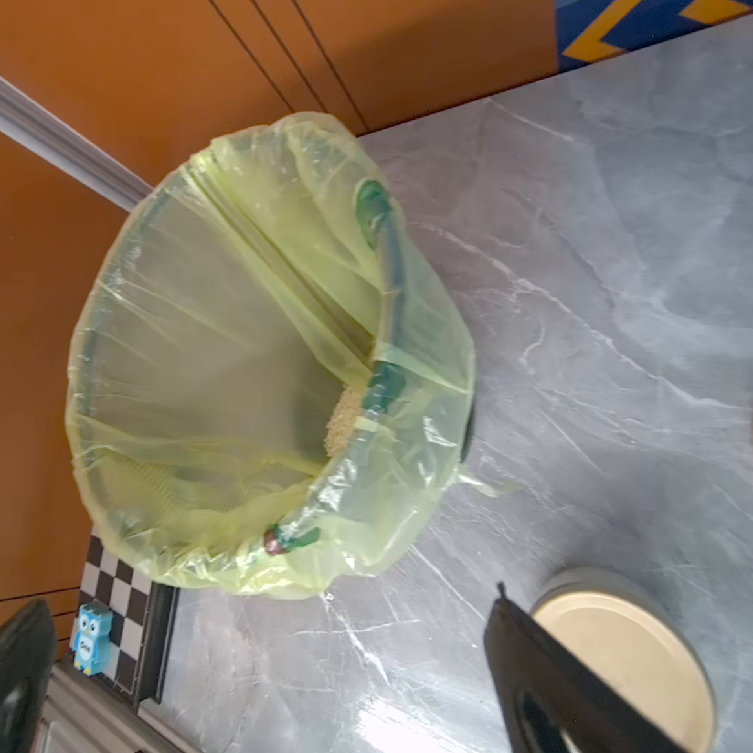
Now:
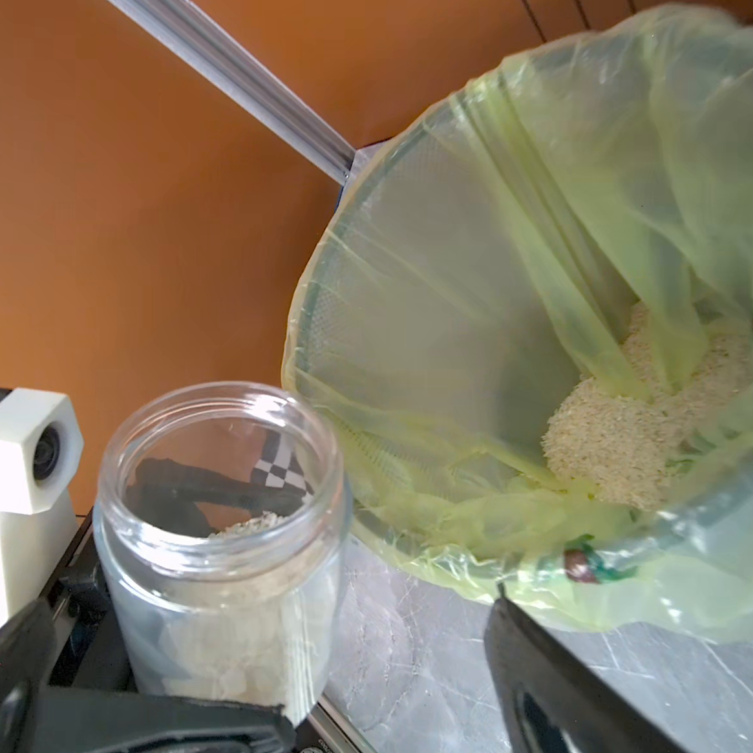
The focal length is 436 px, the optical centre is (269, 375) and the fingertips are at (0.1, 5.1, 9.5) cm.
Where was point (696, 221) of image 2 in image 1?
[366, 265]
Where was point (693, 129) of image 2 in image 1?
[323, 202]
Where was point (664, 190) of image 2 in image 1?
[340, 243]
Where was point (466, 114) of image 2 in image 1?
[195, 181]
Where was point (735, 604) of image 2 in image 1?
[382, 543]
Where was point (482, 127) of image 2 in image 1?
[211, 192]
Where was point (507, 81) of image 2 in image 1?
[217, 158]
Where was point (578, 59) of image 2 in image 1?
[256, 145]
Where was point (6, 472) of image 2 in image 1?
out of view
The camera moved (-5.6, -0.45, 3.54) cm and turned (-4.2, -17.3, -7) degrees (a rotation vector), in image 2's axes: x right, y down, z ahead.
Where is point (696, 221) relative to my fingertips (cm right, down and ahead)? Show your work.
In image 1: (366, 265)
Lens distortion: small
With the camera's turn undone = (366, 265) rotated by (4.2, 17.3, 7) degrees = (541, 237)
Shift in x = 541 - 696 = -155 px
Pixels from centre = 541 - 269 = 272 px
Depth = (focal length × move right - pixels from centre × move ahead) / shift = (436 × (-5.6) - 272 × 3.54) / (-155) = (-2441.6 - 962.88) / (-155) = -3404.48 / (-155) = 22.0 cm
Right of the camera ≈ 21.7 cm
Down from the camera ≈ -7.2 cm
From the fingertips = (right, down, depth) - fingertips = (21.7, -7.2, 22.0) - (0.1, 5.1, 9.5) = (21.6, -12.3, 12.5) cm
Between the fingers? no
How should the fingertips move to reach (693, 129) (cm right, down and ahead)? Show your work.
In image 1: (323, 202)
Lens distortion: small
With the camera's turn undone = (323, 202) rotated by (4.2, 17.3, 7) degrees = (498, 162)
Shift in x = 498 - 693 = -195 px
Pixels from centre = 498 - 269 = 229 px
Depth = (focal length × move right - pixels from centre × move ahead) / shift = (436 × (-5.6) - 229 × 3.54) / (-195) = (-2441.6 - 810.66) / (-195) = -3252.26 / (-195) = 16.7 cm
Right of the camera ≈ 16.3 cm
Down from the camera ≈ -8.8 cm
From the fingertips = (right, down, depth) - fingertips = (16.3, -8.8, 16.7) - (0.1, 5.1, 9.5) = (16.2, -13.9, 7.2) cm
Between the fingers? no
